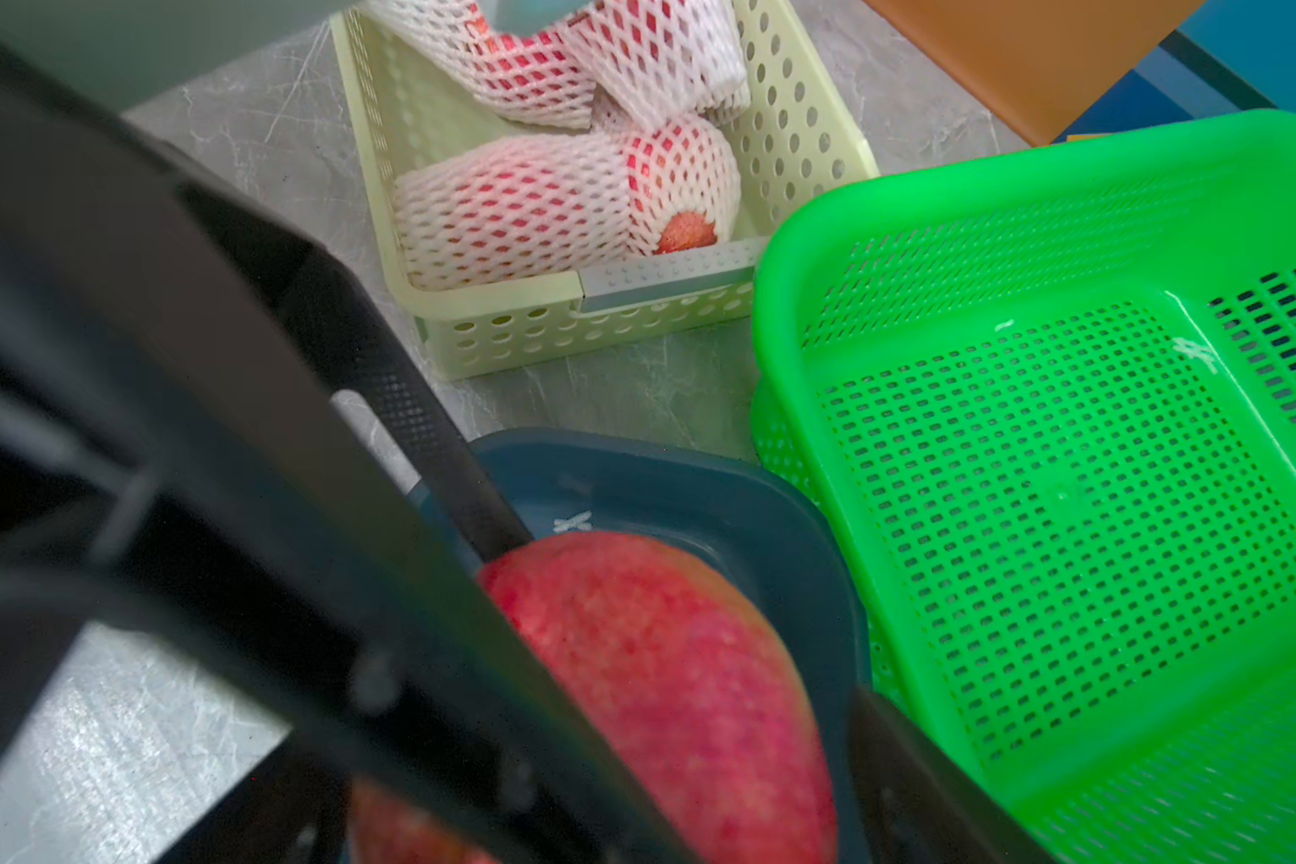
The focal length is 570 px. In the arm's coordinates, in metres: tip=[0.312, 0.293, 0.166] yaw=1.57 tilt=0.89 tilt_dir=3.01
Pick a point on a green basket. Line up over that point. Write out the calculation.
Green basket: pixel (1093, 404)
Where the gripper would land: (549, 694)
Offset right in the image ≈ 0.303 m
Offset up in the image ≈ 0.140 m
Image right, in the arm's axes = (cos(yaw), sin(yaw)) = (cos(1.57), sin(1.57)) = (0.001, 1.000)
Image up, in the arm's axes = (-sin(yaw), cos(yaw)) = (-1.000, 0.001)
Move = offset right · image right + offset up · image up = 0.303 · (0.001, 1.000) + 0.140 · (-1.000, 0.001) = (-0.140, 0.303) m
Target = tip + move = (0.312, 0.293) + (-0.140, 0.303) = (0.172, 0.596) m
Length of the move = √((-0.140)² + 0.303²) = 0.334 m
Lined up before moving (within 0.02 m)? 0.334 ≥ 0.02, so no
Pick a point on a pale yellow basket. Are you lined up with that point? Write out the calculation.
Pale yellow basket: pixel (828, 161)
Where the gripper would land: (549, 694)
Offset right in the image ≈ 0.121 m
Offset up in the image ≈ 0.220 m
Image right, in the arm's axes = (cos(yaw), sin(yaw)) = (cos(1.57), sin(1.57)) = (0.001, 1.000)
Image up, in the arm's axes = (-sin(yaw), cos(yaw)) = (-1.000, 0.001)
Move = offset right · image right + offset up · image up = 0.121 · (0.001, 1.000) + 0.220 · (-1.000, 0.001) = (-0.220, 0.121) m
Target = tip + move = (0.312, 0.293) + (-0.220, 0.121) = (0.092, 0.414) m
Length of the move = √((-0.220)² + 0.121²) = 0.251 m
Lined up (within 0.02 m)? 0.251 ≥ 0.02, so no
